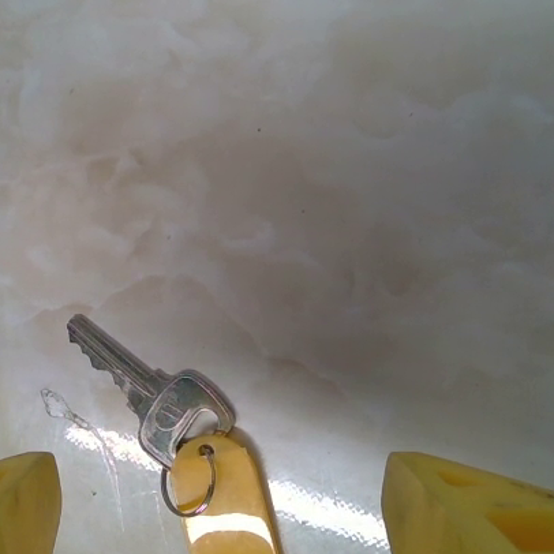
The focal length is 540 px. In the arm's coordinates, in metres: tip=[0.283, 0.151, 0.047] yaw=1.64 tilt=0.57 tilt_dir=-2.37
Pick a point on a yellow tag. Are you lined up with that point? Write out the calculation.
Yellow tag: at (232, 531)
Spot straight below the gripper: (281, 418)
Offset right in the image: about -0.011 m
Offset up in the image: about -0.028 m
Image right, in the arm's axes = (cos(yaw), sin(yaw)) = (cos(1.64), sin(1.64)) = (-0.069, 0.998)
Image up, in the arm's axes = (-sin(yaw), cos(yaw)) = (-0.998, -0.069)
Move = offset right * image right + offset up * image up = -0.011 * (-0.069, 0.998) + (-0.028) * (-0.998, -0.069) = (0.029, -0.009) m
Goal = tip + move = (0.283, 0.151) + (0.029, -0.009) = (0.312, 0.142) m
Distance to move = sqrt(0.029^2 + (-0.009)^2) = 0.030 m
Lined up (within 0.02 m)? 0.030 >= 0.02, so no
